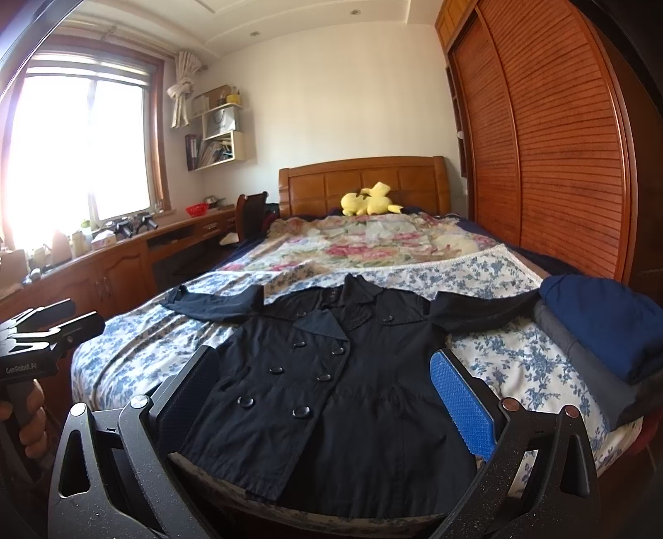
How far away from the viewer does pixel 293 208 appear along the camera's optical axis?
2159 millimetres

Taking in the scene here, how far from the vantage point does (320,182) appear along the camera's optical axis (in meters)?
2.077

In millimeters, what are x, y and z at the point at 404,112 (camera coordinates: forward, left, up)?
(1804, -689, 1406)

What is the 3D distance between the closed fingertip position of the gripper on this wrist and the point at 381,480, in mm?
222

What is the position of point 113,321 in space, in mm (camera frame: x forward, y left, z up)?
(627, 707, -157)

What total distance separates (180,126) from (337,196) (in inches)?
60.65

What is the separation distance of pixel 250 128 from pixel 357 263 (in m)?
1.901

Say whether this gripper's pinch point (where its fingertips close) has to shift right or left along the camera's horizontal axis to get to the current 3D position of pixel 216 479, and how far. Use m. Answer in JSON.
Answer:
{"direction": "left", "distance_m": 0.134}

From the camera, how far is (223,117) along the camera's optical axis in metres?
1.892

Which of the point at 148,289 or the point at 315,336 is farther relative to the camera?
the point at 148,289

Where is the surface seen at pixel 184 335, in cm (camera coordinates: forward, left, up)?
(59.6, 37.6, -16.3)

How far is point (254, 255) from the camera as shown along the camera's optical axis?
135.1 cm

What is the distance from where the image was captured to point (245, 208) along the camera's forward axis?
1547 millimetres

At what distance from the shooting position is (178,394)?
7.4 centimetres

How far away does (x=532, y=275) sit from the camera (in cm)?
57.5

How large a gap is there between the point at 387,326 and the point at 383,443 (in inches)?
12.31

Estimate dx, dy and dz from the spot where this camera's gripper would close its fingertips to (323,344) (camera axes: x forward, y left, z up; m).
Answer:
(0.387, 0.004, -0.108)

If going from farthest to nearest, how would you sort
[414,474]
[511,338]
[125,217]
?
[125,217] > [511,338] > [414,474]

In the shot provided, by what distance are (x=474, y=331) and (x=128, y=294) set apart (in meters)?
1.513

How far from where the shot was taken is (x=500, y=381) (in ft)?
1.017

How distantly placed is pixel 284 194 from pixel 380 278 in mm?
1594

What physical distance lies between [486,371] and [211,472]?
0.440 metres

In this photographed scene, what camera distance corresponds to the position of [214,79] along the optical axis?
1930 mm

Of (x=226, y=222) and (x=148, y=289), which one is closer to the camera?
(x=148, y=289)

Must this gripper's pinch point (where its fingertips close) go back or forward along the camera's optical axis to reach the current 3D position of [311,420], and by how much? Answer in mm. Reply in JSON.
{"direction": "forward", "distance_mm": 176}

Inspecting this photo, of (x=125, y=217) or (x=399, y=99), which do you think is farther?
(x=399, y=99)

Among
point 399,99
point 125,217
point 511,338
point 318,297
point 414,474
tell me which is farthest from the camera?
point 399,99
